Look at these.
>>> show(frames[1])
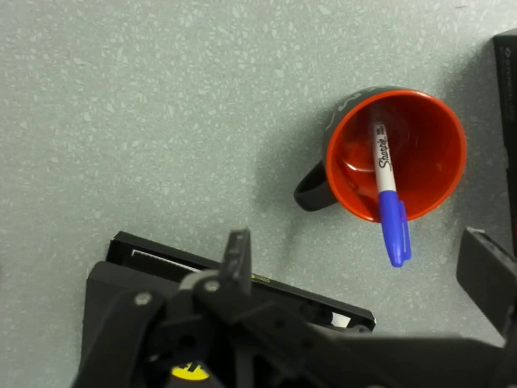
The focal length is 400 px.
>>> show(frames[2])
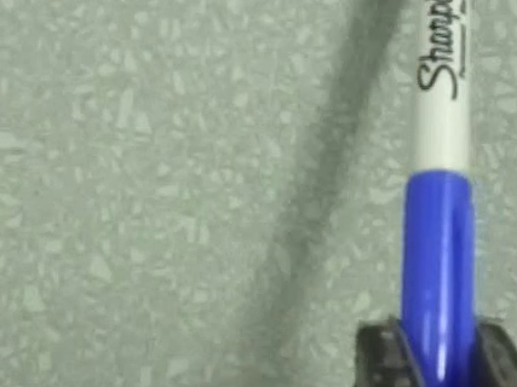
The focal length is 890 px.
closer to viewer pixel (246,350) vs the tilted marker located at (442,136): the tilted marker located at (442,136)
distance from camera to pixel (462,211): 176mm
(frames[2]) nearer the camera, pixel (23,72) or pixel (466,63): pixel (466,63)
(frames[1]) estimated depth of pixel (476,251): 141mm
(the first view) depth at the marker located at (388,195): 267mm
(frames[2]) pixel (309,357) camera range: 248mm
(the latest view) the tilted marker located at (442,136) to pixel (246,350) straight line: 97mm
